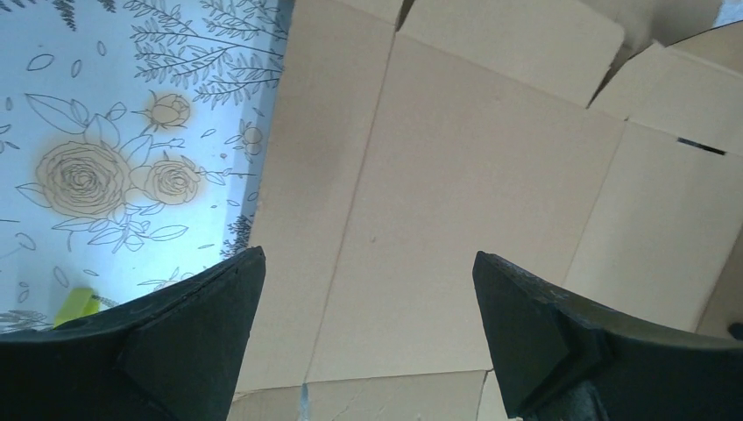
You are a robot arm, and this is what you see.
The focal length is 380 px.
The lateral offset of the paper box seen at 465,139 from the gripper fingertips is 6.8 centimeters right.
In the pointing direction, the distance still to close between the jaws and the paper box seen at 465,139 is 13.1 centimeters.
